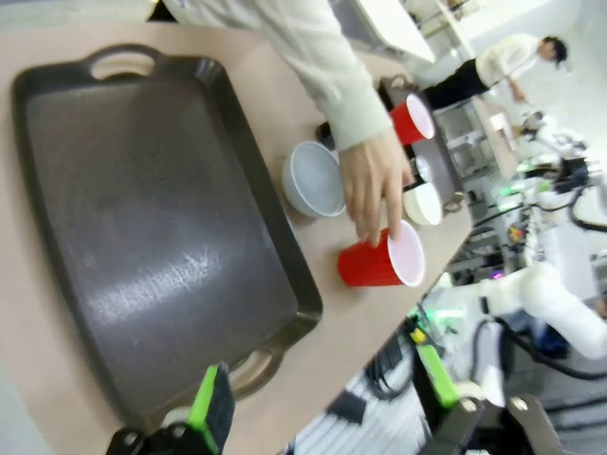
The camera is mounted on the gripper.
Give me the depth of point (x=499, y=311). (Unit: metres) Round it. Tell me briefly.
Seen from the camera, point (x=499, y=311) lies at a depth of 0.89 m.
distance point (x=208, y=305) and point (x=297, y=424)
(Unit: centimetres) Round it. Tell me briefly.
The distance from point (x=208, y=305) to point (x=297, y=424) is 20 cm.
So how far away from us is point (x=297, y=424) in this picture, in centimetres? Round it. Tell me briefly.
The estimated depth of point (x=297, y=424) from the camera is 41 cm.
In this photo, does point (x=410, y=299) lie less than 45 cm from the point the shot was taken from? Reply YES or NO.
NO
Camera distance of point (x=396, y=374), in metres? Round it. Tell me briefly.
The distance between the lens and point (x=396, y=374) is 0.79 m.
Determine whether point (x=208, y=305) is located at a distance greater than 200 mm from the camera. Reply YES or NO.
YES
